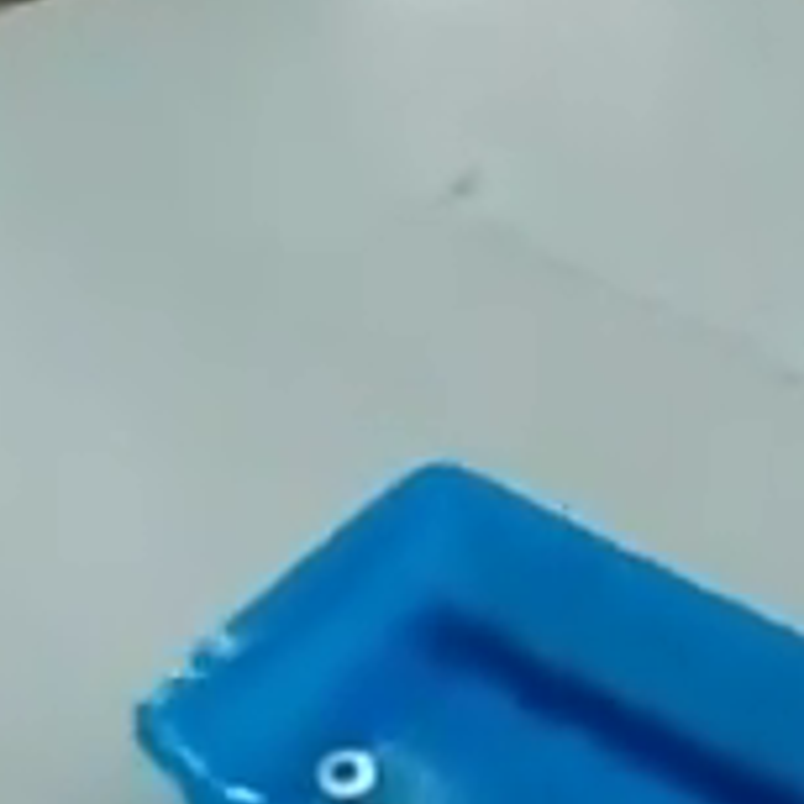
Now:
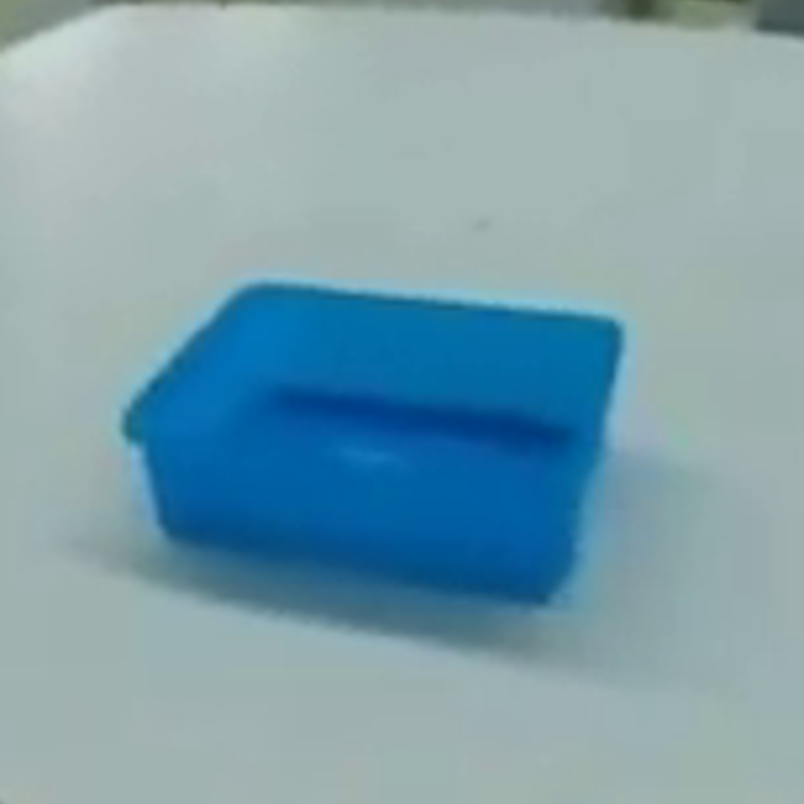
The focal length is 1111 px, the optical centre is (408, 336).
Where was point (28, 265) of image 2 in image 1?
[211, 265]
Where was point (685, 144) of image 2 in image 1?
out of view
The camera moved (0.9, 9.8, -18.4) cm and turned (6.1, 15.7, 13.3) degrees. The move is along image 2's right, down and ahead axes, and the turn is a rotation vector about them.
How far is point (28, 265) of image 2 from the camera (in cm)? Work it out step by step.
Match in image 1: (211, 265)
Lens distortion: too large to triangulate
Depth by eye ≈ 63.6 cm
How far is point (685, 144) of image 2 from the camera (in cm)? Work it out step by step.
Match in image 1: out of view, so can't triangulate
Depth by eye ≈ 77.5 cm
